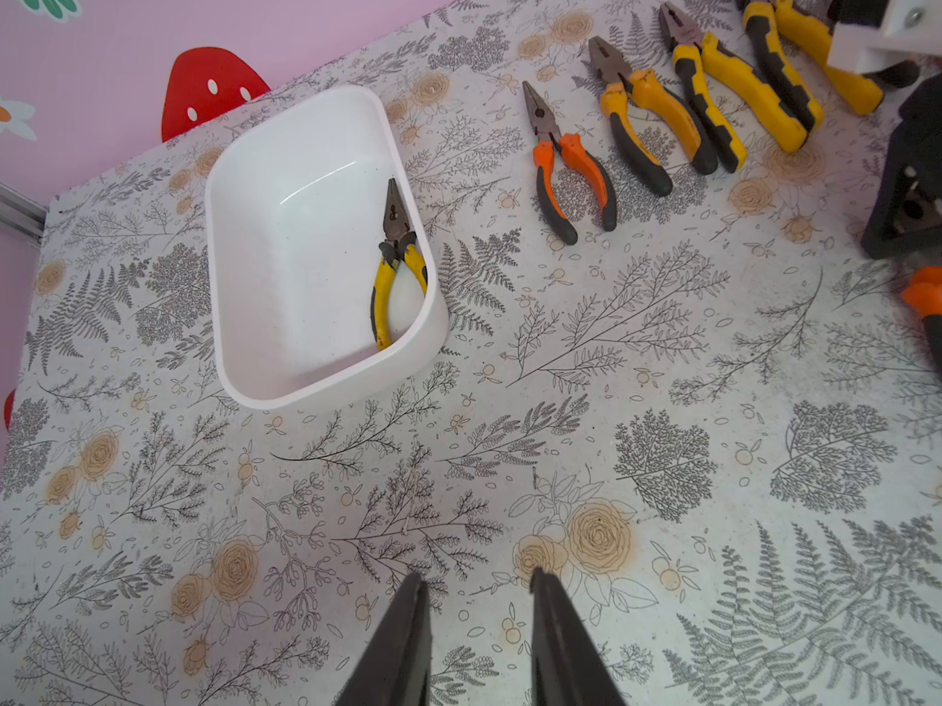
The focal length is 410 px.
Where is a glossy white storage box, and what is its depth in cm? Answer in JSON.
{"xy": [296, 188], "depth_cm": 37.1}
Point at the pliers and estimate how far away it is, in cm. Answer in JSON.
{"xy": [560, 142], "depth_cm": 31.7}
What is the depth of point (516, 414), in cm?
27.6
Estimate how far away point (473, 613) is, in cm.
24.5
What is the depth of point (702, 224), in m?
0.286
